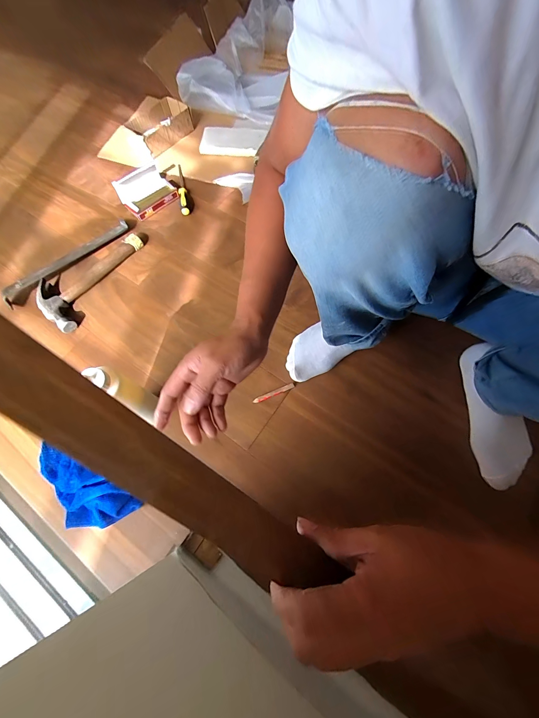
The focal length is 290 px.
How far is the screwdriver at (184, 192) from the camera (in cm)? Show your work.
Edges: (179, 165), (186, 216)
True size parallel to the image plane ≈ 14.4 cm
Apparent size = √((186 − 179)² + (216 − 165)²) = 51 px
Depth = focal length × true size / apparent size = 290 × 14.4 / 51 = 81.9 cm
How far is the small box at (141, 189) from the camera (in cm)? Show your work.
Edges: (123, 205), (168, 180)
True size parallel to the image plane ≈ 13.8 cm
Apparent size = √((168 − 123)² + (205 − 180)²) = 51 px
Depth = focal length × true size / apparent size = 290 × 13.8 / 51 = 78.5 cm
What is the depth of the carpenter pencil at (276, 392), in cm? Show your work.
Edges: (252, 402), (295, 384)
True size parallel to the image plane ≈ 9.4 cm
Apparent size = √((295 − 252)² + (402 − 384)²) = 47 px
Depth = focal length × true size / apparent size = 290 × 9.4 / 47 = 58.0 cm
